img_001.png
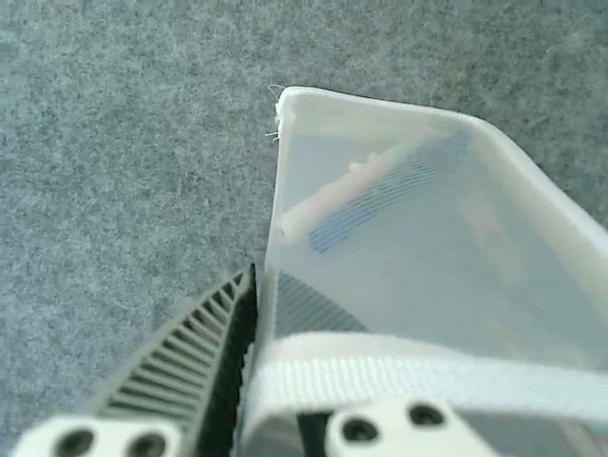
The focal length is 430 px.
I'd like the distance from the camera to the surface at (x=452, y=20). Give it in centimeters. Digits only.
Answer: 24.8
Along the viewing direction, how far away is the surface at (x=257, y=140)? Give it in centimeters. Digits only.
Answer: 25.1
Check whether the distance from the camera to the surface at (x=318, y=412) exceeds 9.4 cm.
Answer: no
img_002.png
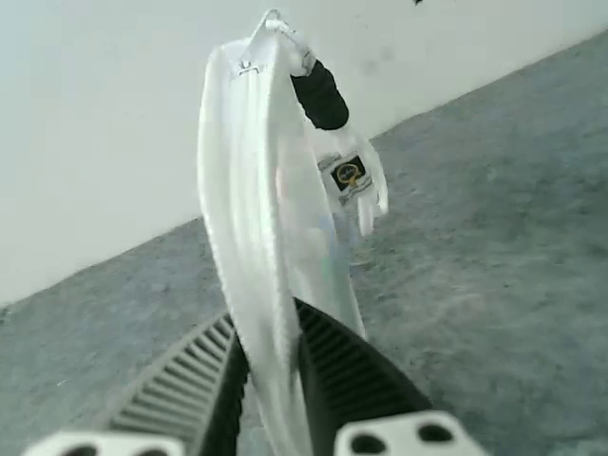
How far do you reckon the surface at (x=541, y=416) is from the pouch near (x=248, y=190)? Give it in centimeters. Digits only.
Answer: 19.8
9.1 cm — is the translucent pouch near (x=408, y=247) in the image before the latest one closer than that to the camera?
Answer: no
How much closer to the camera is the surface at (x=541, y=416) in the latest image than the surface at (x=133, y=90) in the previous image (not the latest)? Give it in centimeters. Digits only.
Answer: 3.6
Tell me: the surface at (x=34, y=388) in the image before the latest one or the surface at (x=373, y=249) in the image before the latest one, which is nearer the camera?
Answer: surface at (x=373, y=249) in the image before the latest one
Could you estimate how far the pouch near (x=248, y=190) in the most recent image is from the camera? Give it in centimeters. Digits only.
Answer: 11.7
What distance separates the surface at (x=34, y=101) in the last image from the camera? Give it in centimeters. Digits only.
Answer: 38.3
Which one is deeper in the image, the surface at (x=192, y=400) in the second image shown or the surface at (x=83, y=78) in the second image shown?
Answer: surface at (x=83, y=78) in the second image shown
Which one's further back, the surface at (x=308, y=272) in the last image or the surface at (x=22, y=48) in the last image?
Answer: surface at (x=22, y=48) in the last image
